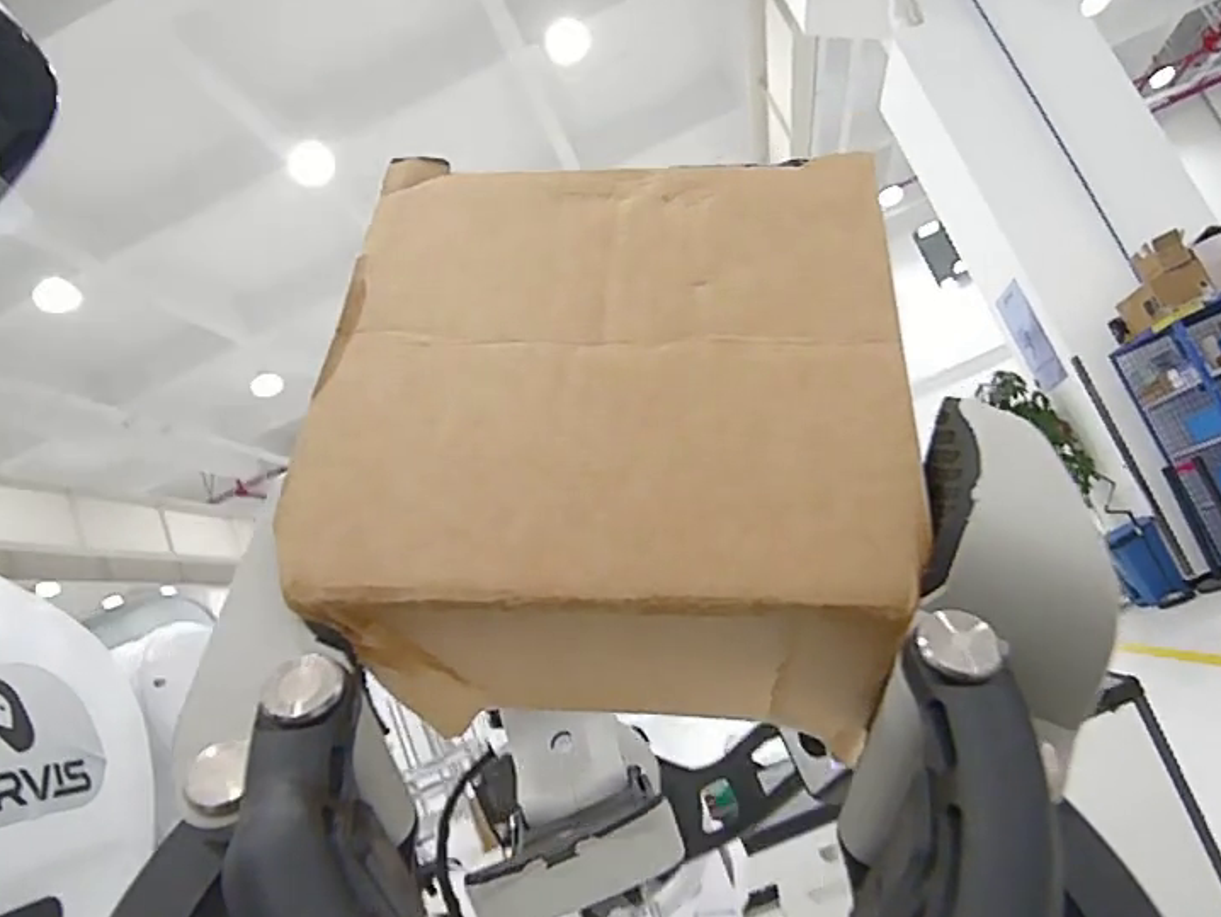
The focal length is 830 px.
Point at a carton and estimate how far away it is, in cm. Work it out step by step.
Pixel: (614, 449)
Endpoints: (295, 456), (917, 456)
Size in the image = 917 - 295 = 622 px
Actual size ~ 8.0 cm
Distance from the camera = focal length * actual size / size in the image = 830 * 8.0 / 622 = 10.7 cm
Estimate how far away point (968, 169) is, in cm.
447.7
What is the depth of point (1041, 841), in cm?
7.2
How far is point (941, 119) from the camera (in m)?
4.502
